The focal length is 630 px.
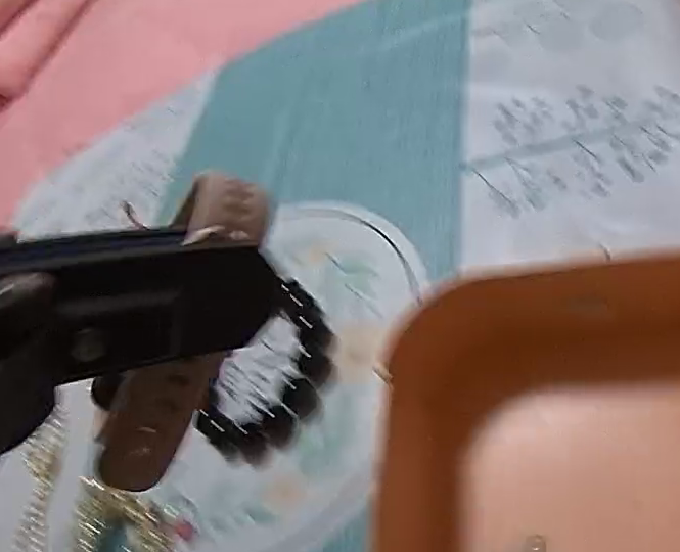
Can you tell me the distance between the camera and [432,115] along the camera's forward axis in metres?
0.35

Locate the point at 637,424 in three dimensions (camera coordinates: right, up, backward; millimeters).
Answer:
(103, -50, -196)

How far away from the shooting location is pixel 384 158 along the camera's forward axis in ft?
1.15

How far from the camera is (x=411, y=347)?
0.21 metres

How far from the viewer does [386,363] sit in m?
0.21

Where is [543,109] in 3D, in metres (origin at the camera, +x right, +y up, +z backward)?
(0.101, 0.091, -0.313)

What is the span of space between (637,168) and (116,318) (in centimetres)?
24.5

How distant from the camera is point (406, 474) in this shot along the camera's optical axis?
198mm

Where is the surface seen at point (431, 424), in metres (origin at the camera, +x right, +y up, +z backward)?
(0.032, -0.053, -0.220)

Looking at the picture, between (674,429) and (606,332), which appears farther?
(606,332)

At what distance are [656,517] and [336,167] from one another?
26.2 centimetres

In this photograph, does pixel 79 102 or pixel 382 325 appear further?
pixel 79 102

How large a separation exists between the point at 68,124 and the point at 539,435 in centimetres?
119.4

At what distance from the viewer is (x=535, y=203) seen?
10.97 inches

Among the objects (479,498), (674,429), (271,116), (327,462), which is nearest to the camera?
(674,429)

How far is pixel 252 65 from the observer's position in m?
0.52

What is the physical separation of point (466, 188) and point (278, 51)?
277 millimetres

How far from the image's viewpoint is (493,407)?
22.6 centimetres

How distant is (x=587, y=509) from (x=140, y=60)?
1.16 metres

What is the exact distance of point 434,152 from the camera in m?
0.33

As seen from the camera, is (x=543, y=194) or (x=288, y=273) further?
(x=288, y=273)

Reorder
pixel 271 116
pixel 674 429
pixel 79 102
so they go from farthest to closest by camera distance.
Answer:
pixel 79 102
pixel 271 116
pixel 674 429

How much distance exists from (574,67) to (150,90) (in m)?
0.82
